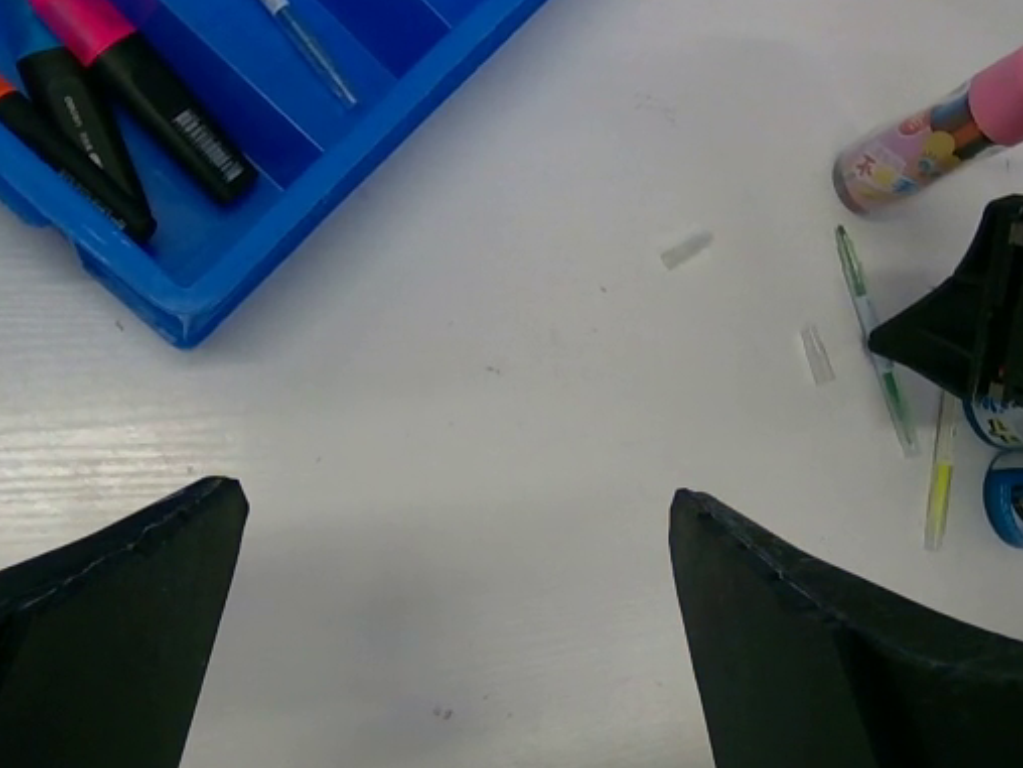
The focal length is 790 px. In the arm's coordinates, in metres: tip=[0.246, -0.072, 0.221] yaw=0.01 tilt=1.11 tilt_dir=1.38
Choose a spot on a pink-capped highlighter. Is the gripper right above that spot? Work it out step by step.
Pink-capped highlighter: pixel (69, 3)
Spot straight below the gripper: (295, 534)
Gap right in the picture ≈ -0.103 m
Gap up in the picture ≈ 0.201 m
Picture right, in the arm's axes = (cos(yaw), sin(yaw)) = (cos(0.01), sin(0.01)) = (1.000, 0.010)
Picture up, in the arm's axes = (-sin(yaw), cos(yaw)) = (-0.010, 1.000)
Move = gap right · picture right + gap up · picture up = -0.103 · (1.000, 0.010) + 0.201 · (-0.010, 1.000) = (-0.105, 0.200) m
Goal = tip + move = (0.246, -0.072) + (-0.105, 0.200) = (0.141, 0.128) m
Length of the move = √((-0.105)² + 0.200²) = 0.226 m
Lined up (within 0.02 m)? 0.226 ≥ 0.02, so no
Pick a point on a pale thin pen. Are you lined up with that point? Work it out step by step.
Pale thin pen: pixel (897, 404)
Spot straight below the gripper: (295, 534)
Gap right in the picture ≈ 0.352 m
Gap up in the picture ≈ 0.083 m
Picture right, in the arm's axes = (cos(yaw), sin(yaw)) = (cos(0.01), sin(0.01)) = (1.000, 0.010)
Picture up, in the arm's axes = (-sin(yaw), cos(yaw)) = (-0.010, 1.000)
Move = gap right · picture right + gap up · picture up = 0.352 · (1.000, 0.010) + 0.083 · (-0.010, 1.000) = (0.351, 0.087) m
Goal = tip + move = (0.246, -0.072) + (0.351, 0.087) = (0.597, 0.015) m
Length of the move = √(0.351² + 0.087²) = 0.362 m
Lined up (within 0.02 m)? 0.362 ≥ 0.02, so no
